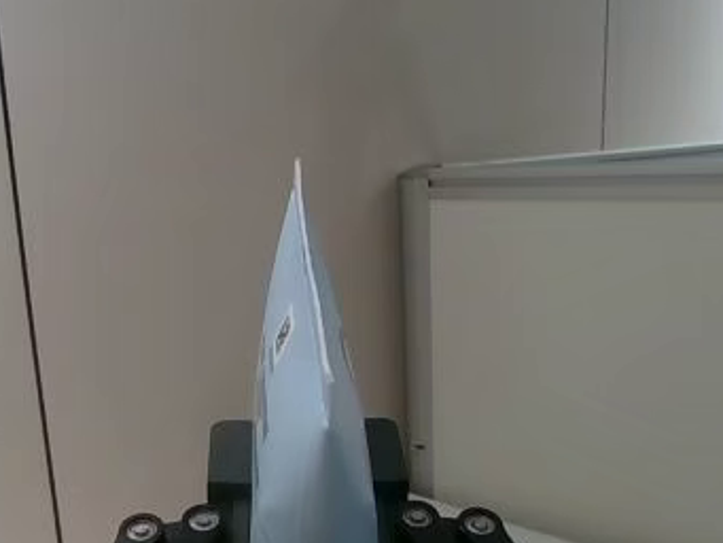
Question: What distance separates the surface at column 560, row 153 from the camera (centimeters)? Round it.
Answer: 113

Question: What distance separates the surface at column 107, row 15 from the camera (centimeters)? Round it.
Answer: 59

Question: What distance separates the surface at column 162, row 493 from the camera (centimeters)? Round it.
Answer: 71

